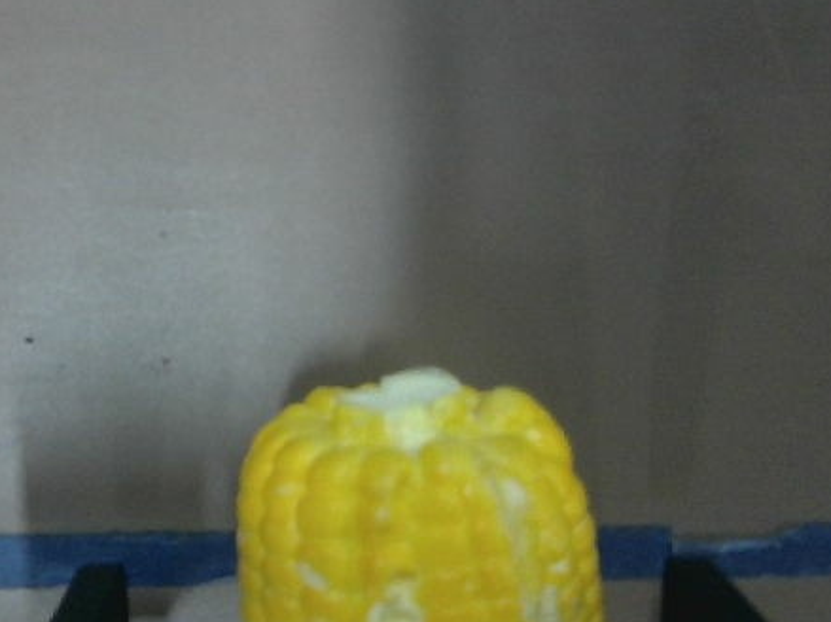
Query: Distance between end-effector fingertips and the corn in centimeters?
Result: 5.9
